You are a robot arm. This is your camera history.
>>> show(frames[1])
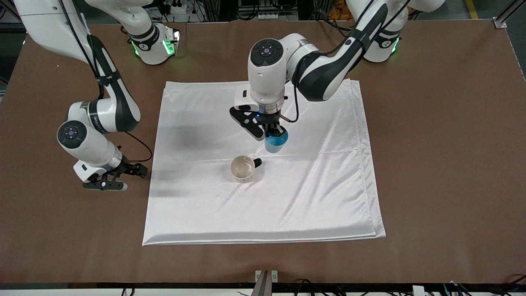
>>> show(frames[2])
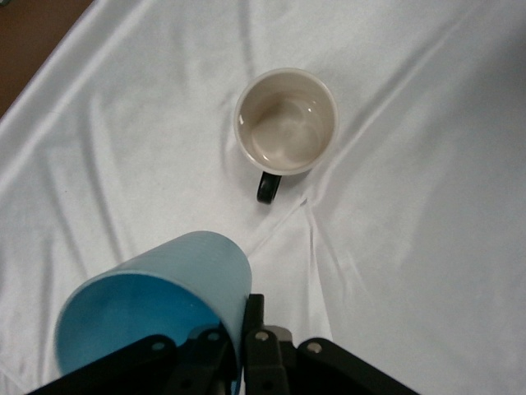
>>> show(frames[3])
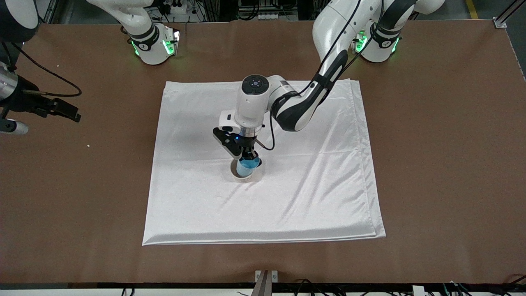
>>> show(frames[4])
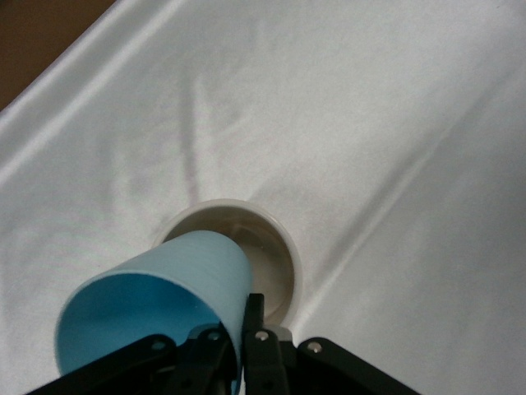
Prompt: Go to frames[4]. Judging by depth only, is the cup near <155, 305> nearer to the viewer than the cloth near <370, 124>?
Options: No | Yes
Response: Yes

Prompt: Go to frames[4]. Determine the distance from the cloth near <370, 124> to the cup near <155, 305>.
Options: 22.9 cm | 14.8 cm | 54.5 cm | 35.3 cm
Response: 22.9 cm

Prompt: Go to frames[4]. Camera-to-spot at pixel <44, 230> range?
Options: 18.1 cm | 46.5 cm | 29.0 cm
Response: 29.0 cm

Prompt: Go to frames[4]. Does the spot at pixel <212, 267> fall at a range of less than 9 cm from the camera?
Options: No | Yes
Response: No

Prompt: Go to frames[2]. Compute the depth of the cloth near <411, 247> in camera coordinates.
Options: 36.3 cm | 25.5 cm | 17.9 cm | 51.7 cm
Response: 36.3 cm

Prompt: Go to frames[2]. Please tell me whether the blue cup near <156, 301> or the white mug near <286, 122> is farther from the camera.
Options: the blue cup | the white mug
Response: the white mug

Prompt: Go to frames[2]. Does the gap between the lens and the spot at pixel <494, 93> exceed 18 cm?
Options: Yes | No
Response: Yes

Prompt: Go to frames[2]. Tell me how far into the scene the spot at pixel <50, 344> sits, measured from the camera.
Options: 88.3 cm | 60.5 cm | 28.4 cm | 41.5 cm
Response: 41.5 cm

